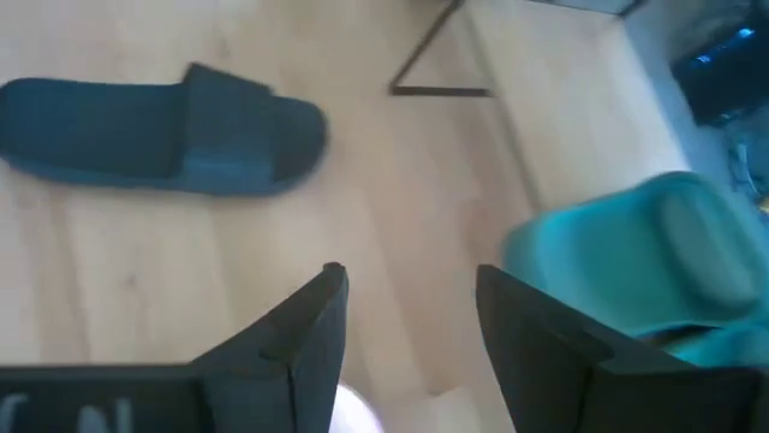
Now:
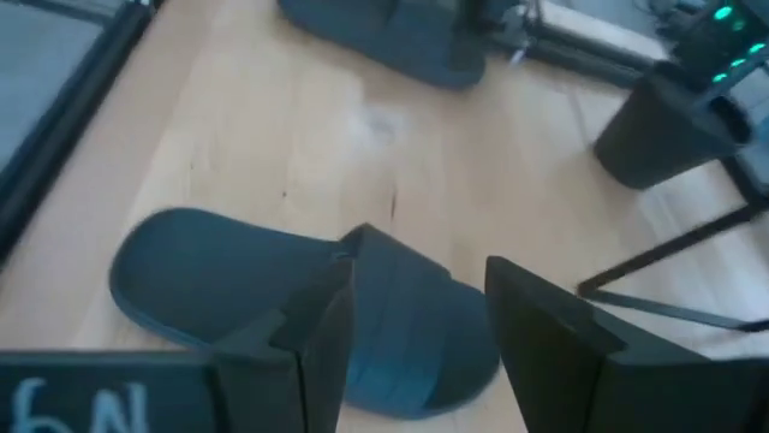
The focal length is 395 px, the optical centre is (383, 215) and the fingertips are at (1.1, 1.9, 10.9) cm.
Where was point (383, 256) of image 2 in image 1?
[212, 84]
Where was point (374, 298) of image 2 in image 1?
[212, 116]
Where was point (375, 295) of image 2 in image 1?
[212, 113]
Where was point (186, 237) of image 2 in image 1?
[40, 102]
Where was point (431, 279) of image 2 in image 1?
[257, 97]
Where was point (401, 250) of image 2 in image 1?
[227, 78]
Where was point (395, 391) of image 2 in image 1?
[243, 174]
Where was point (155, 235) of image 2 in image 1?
[11, 105]
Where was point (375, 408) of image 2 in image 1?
[234, 191]
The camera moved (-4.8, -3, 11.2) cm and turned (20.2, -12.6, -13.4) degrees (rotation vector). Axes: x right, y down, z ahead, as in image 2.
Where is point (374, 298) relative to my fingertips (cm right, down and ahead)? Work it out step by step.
In image 1: (212, 116)
Lens distortion: small
With the camera's turn undone = (212, 116) rotated by (-20.2, 12.6, 13.4) degrees = (321, 235)
Disparity in y = 235 - 298 = -63 px
Pixels from centre = 235 - 215 = 20 px
Depth = (focal length * move down - pixels from centre * move ahead) / disparity = (395 * (-3) - 20 * 11.2) / (-63) = (-1185 - 224) / (-63) = -1409 / (-63) = 22.4 cm
Right of the camera = (x - centre x) * depth / focal length = (374 - 383) * 22.4 / 395 = -0.5 cm
Down from the camera = (y - centre y) * depth / focal length = (298 - 215) * 22.4 / 395 = 4.7 cm
From the fingertips = (right, down, depth) - fingertips = (-0.5, 4.7, 22.4) - (1.1, 1.9, 10.9) = (-1.6, 2.8, 11.5) cm
Would closing now pinch that exact spot? no
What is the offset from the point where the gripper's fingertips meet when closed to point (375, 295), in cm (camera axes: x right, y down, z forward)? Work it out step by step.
In image 1: (212, 113)
Lens distortion: small
With the camera's turn undone = (212, 113) rotated by (-20.2, 12.6, 13.4) degrees = (322, 232)
Disparity in y = 232 - 295 = -63 px
Pixels from centre = 232 - 215 = 17 px
Depth = (focal length * move down - pixels from centre * move ahead) / disparity = (395 * (-3) - 17 * 11.2) / (-63) = (-1185 - 190.4) / (-63) = -1375.4 / (-63) = 21.8 cm
Right of the camera = (x - centre x) * depth / focal length = (375 - 383) * 21.8 / 395 = -0.4 cm
Down from the camera = (y - centre y) * depth / focal length = (295 - 215) * 21.8 / 395 = 4.4 cm
From the fingertips = (right, down, depth) - fingertips = (-0.4, 4.4, 21.8) - (1.1, 1.9, 10.9) = (-1.5, 2.5, 10.9) cm
Would closing now pinch that exact spot? no
